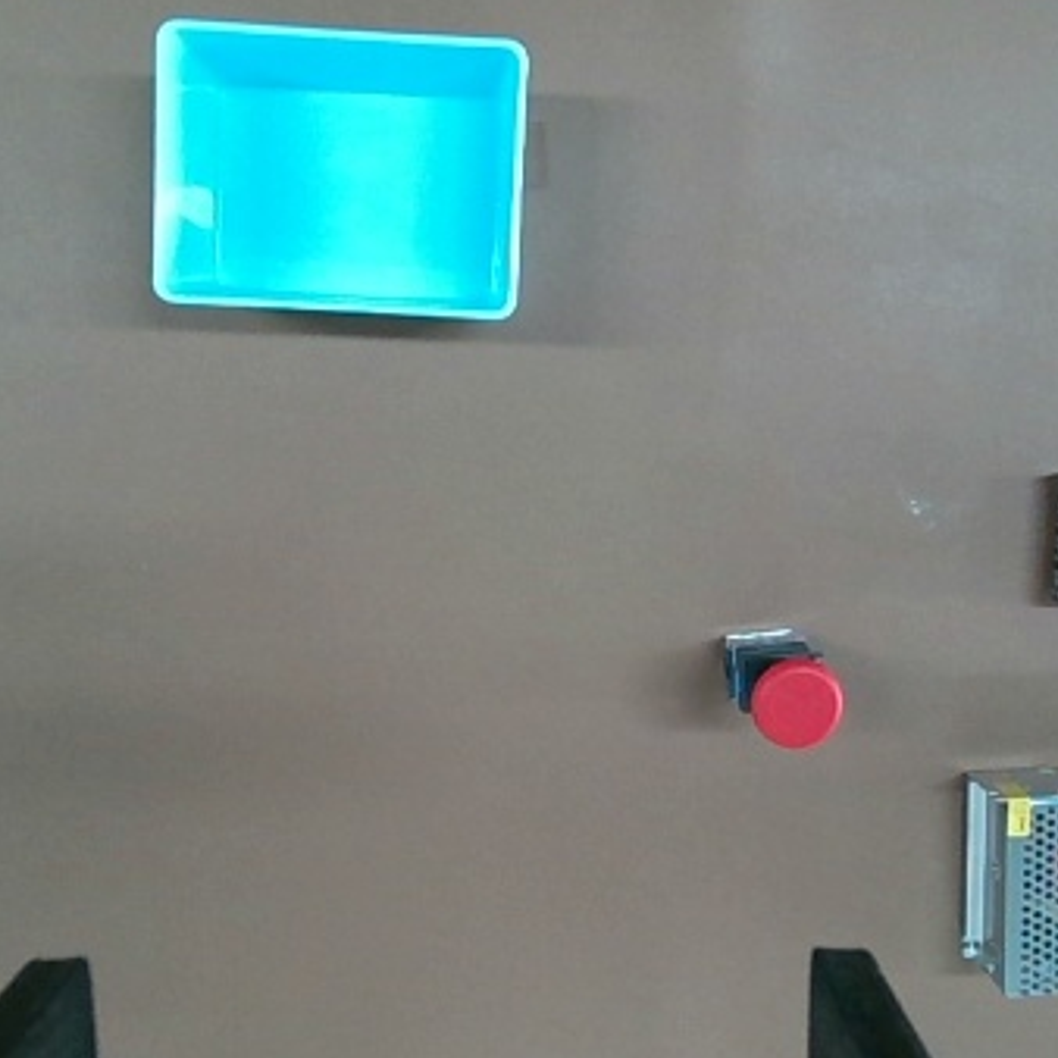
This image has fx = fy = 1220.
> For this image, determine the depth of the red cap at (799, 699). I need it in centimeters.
50.8
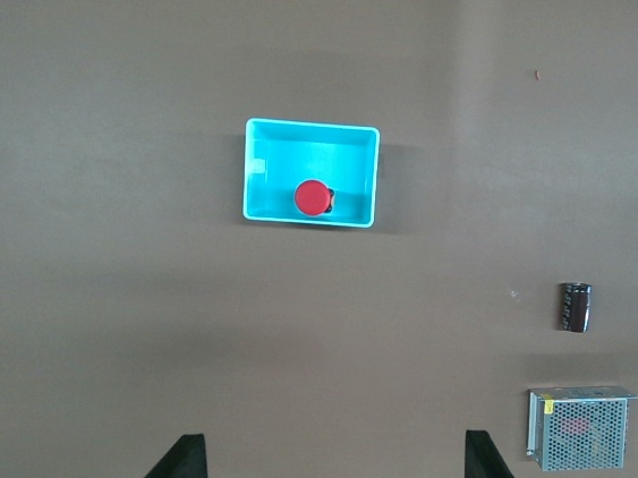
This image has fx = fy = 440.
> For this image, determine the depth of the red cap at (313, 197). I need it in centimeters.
47.6
